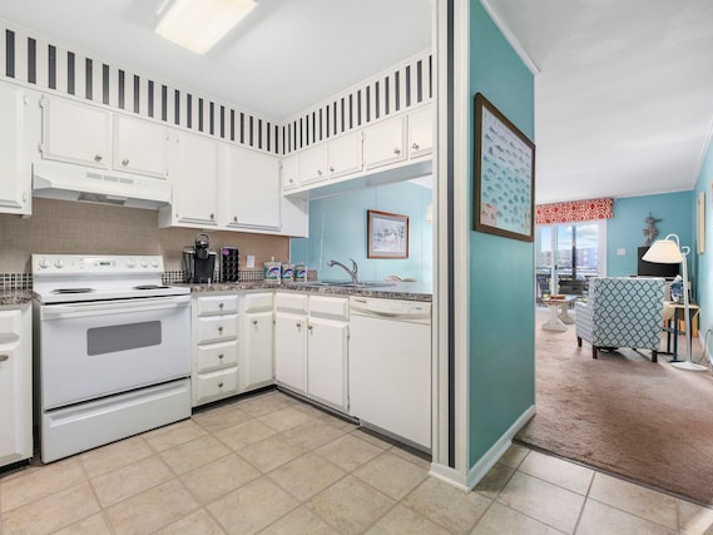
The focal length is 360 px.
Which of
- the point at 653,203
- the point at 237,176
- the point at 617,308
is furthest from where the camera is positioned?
the point at 653,203

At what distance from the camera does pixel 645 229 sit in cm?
648

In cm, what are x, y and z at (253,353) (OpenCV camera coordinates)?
(-79, 67, 280)

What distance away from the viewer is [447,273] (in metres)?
1.71

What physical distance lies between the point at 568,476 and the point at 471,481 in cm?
50

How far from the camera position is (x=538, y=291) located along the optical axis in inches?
322

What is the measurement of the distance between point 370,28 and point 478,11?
644 mm

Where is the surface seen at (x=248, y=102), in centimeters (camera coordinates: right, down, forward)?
(-92, -141, 308)

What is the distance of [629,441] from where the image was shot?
6.84ft

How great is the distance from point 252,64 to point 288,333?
6.37 feet

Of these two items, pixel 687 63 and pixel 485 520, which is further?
pixel 687 63

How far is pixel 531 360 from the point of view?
245cm

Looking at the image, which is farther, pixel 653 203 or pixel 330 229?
pixel 653 203

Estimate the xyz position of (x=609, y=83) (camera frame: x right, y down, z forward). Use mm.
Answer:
(1902, -1383, 2686)

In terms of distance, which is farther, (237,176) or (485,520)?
(237,176)

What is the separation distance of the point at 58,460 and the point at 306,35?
2760 millimetres

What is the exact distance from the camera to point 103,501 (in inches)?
63.6

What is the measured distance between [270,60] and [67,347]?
2.14 m

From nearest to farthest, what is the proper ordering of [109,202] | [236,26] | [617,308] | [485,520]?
[485,520] → [236,26] → [109,202] → [617,308]

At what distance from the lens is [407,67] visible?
2.43m

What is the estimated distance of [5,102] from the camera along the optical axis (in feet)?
6.84

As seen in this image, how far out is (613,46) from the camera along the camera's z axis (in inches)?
88.3

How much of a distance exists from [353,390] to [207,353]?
109 centimetres
